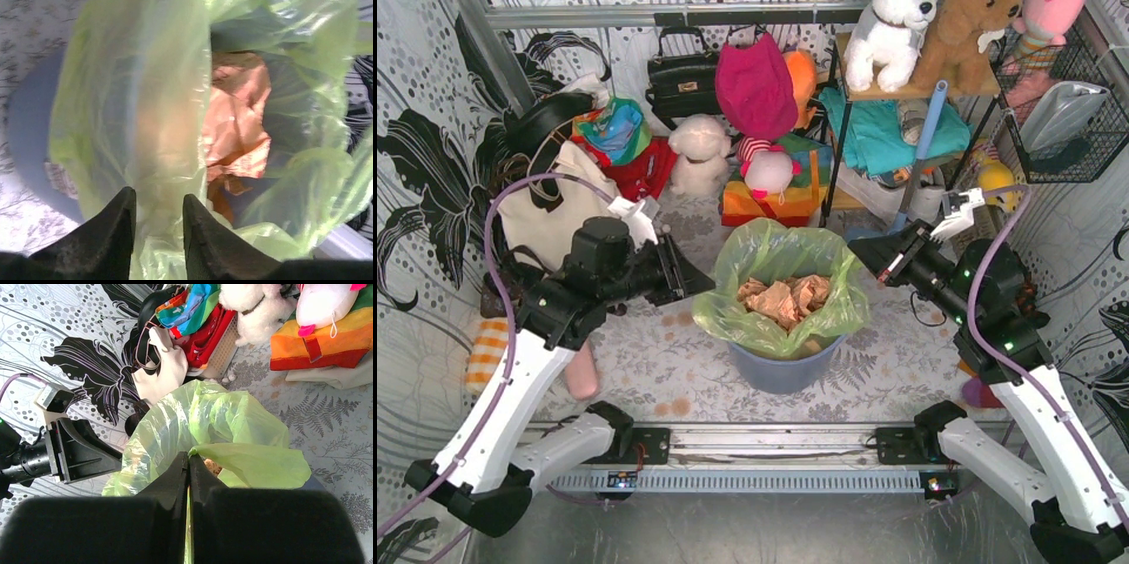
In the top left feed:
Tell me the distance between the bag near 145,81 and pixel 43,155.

15.0 centimetres

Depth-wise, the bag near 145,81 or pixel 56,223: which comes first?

the bag near 145,81

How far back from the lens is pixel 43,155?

26.6 centimetres

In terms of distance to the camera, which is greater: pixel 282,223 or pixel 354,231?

pixel 354,231

